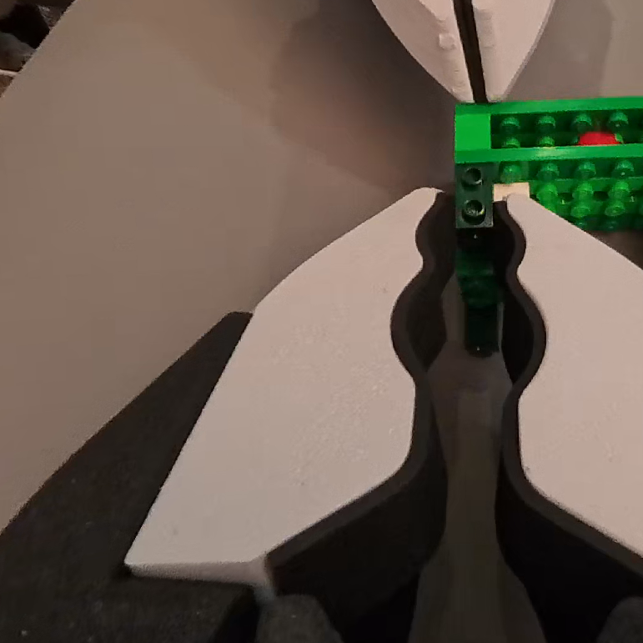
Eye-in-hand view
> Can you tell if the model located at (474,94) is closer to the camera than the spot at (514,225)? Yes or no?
No
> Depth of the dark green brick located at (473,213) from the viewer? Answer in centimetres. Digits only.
13.2
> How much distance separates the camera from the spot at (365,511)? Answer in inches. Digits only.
2.8
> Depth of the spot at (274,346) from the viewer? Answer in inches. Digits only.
3.6
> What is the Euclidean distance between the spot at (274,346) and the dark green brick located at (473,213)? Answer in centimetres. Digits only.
6.0
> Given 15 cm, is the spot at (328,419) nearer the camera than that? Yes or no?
Yes
